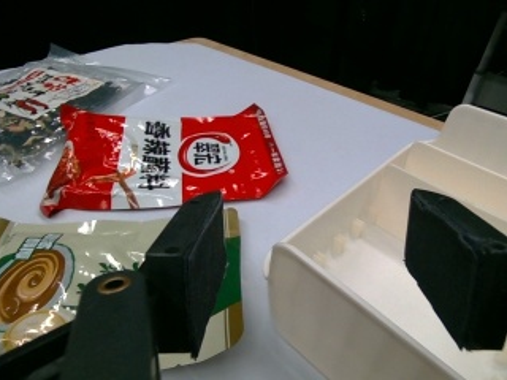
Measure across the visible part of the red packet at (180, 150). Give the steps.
Actual size ≈ 20.3 cm
Endpoints: (60, 160), (276, 143)
Size in pixels = √((276 − 60)² + (160 − 143)²) = 217 px
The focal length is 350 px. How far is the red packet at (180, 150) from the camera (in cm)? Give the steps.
Depth = focal length × actual size ÷ size in pixels = 350 × 20.3 ÷ 217 = 32.7 cm
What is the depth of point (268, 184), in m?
0.322
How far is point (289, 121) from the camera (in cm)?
44.0
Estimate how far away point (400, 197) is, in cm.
26.7
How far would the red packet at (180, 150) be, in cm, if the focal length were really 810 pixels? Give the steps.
Depth = focal length × actual size ÷ size in pixels = 810 × 20.3 ÷ 217 = 75.8 cm
